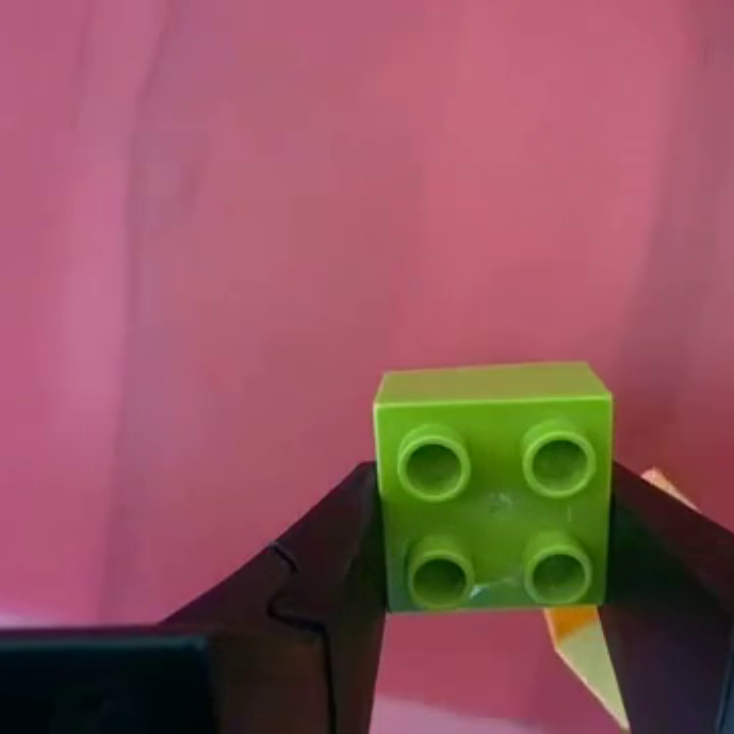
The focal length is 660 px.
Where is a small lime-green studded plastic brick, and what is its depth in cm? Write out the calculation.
Position in the image: (490, 431)
Edge pixels: (490, 368), (502, 606)
Span in the image = sqrt((502 - 490)^2 + (606 - 368)^2) = 238 px
Real span: about 3.4 cm
Depth = focal length * real span / span in the image = 660 * 3.4 / 238 = 9.4 cm
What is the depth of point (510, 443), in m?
0.087
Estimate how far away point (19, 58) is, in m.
0.126
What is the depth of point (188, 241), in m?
0.130
